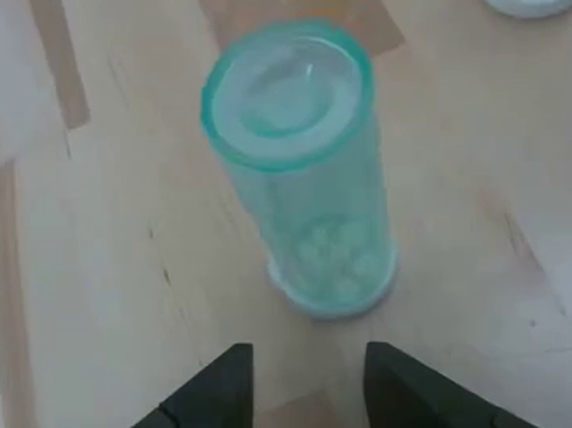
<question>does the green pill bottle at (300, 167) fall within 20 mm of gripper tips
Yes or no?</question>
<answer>no</answer>
